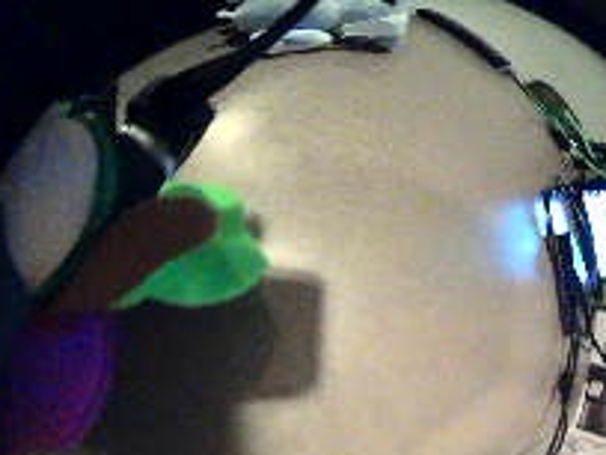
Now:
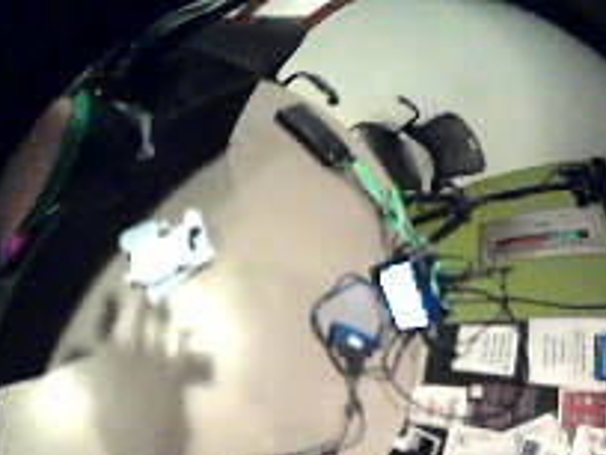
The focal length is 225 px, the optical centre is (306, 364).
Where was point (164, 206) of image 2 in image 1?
out of view
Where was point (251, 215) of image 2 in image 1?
out of view
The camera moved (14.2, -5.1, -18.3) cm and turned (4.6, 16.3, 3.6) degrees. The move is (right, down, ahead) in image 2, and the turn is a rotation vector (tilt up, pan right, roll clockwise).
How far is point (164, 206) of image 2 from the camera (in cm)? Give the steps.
In image 1: out of view, so can't triangulate
Estimated depth ≈ 20.5 cm
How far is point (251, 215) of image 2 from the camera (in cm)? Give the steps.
In image 1: out of view, so can't triangulate
Estimated depth ≈ 26.6 cm
